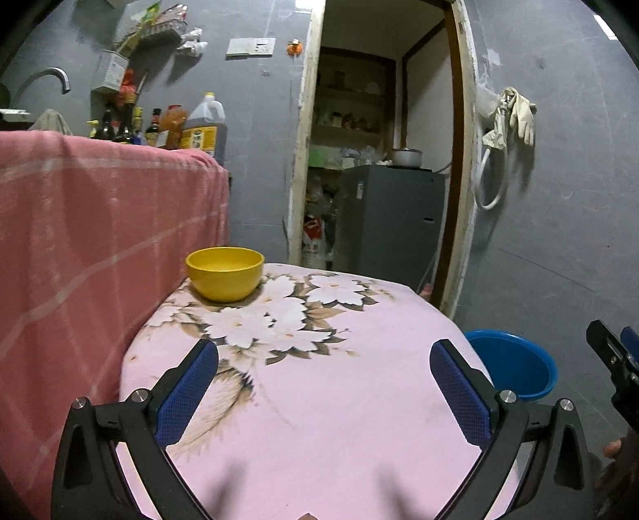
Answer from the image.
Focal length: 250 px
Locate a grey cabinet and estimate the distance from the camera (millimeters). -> 385,223, 1259 mm
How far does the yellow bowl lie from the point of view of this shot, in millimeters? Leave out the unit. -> 353
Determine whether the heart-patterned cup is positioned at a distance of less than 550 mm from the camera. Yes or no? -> Not in frame.
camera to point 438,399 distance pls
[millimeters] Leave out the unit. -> 210
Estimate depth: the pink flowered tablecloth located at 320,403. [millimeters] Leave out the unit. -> 201
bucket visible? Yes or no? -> Yes.
